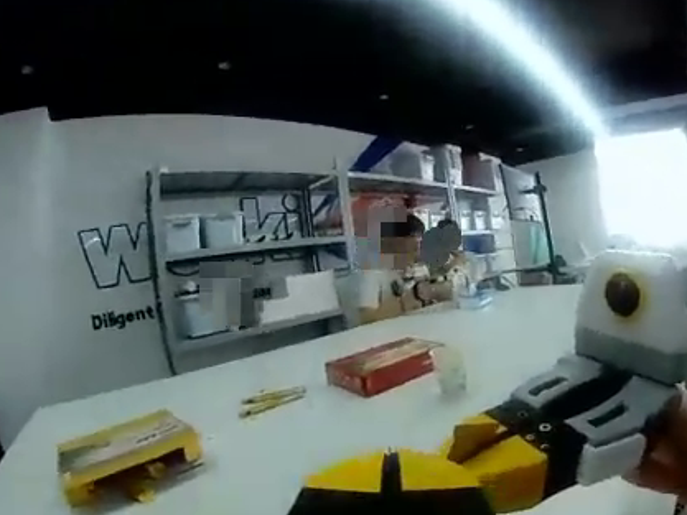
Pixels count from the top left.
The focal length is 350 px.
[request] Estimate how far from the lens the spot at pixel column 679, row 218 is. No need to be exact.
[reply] 9 ft.
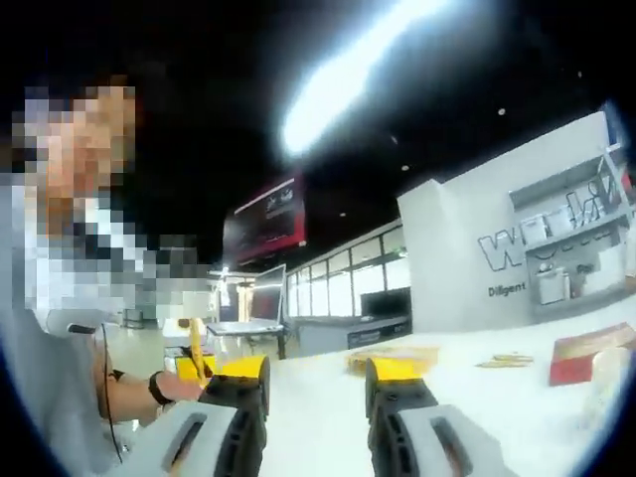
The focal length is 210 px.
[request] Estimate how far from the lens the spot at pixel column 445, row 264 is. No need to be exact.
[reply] 8 ft.
